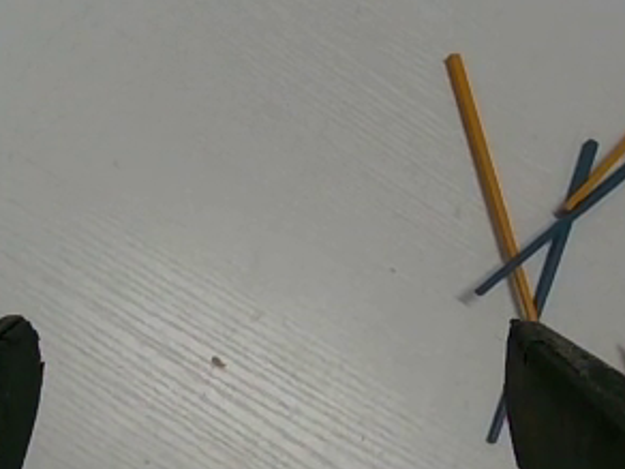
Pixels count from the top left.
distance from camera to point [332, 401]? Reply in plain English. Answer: It's about 39.6 cm away.
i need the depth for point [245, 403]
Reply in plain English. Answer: It's roughly 38.4 cm from the lens.
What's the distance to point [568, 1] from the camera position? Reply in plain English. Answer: Maybe 52.2 cm.
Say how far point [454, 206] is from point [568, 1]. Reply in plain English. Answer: ~17.0 cm
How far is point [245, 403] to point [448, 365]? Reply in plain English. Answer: I get 10.6 cm.
